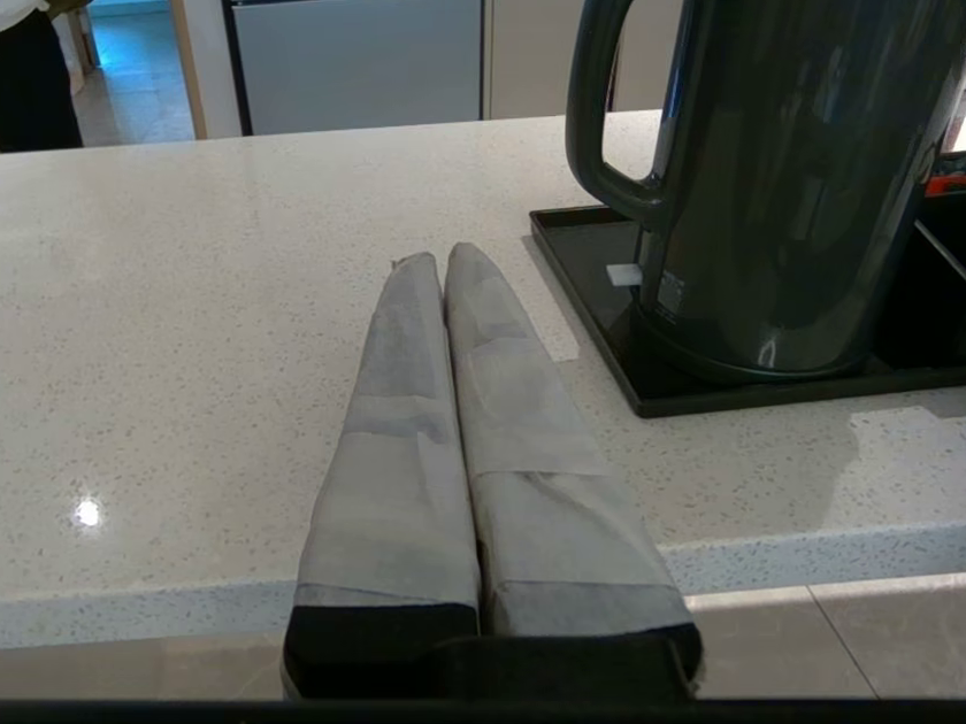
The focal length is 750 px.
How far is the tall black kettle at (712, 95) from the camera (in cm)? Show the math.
Actual span ≈ 18.6 cm
Endpoints: (574, 53), (934, 165)
Span in pixels = sqrt((934 - 574)^2 + (165 - 53)^2) = 377 px
Depth = focal length * actual span / span in pixels = 750 * 18.6 / 377 = 37.0 cm
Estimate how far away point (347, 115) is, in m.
2.12
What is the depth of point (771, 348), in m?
0.42
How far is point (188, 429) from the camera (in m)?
0.44
